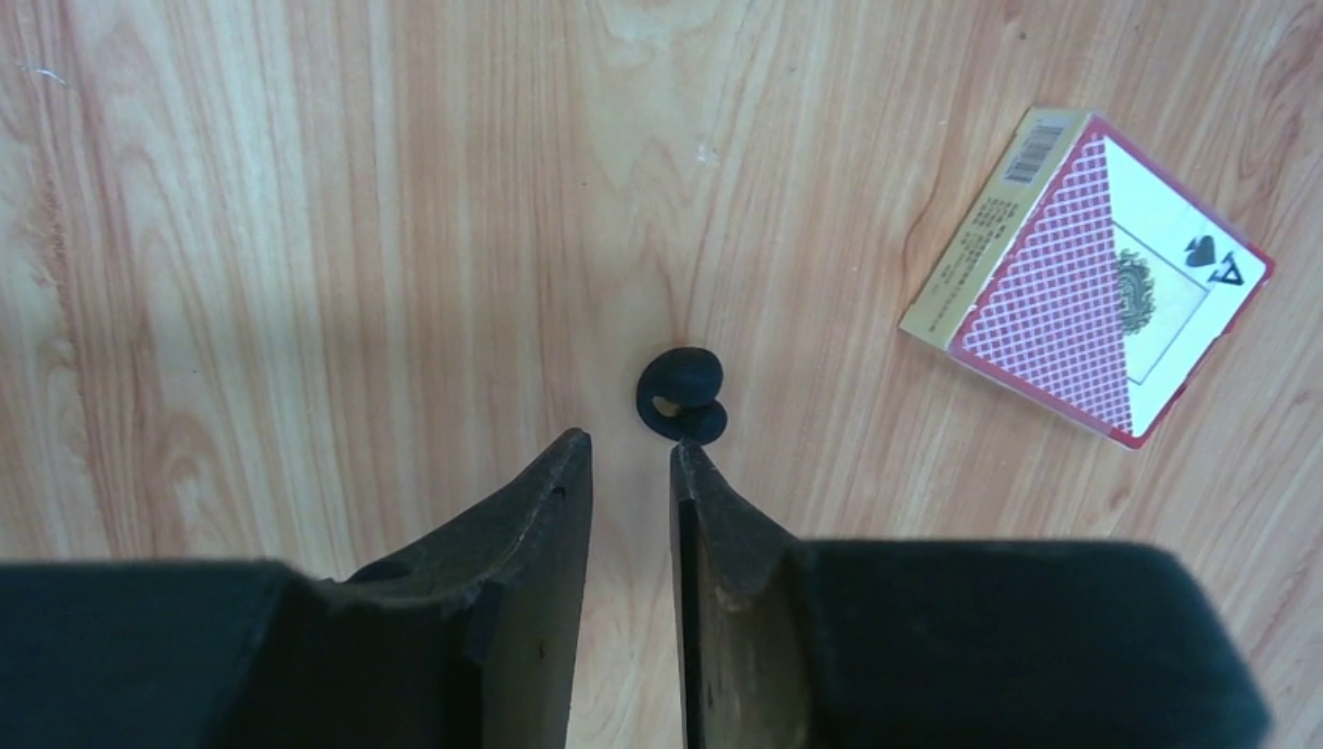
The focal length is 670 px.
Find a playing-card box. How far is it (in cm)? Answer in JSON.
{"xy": [1095, 276], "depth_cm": 17.3}
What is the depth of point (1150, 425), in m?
0.202
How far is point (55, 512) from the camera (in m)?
0.144
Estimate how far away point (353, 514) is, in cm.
16.4
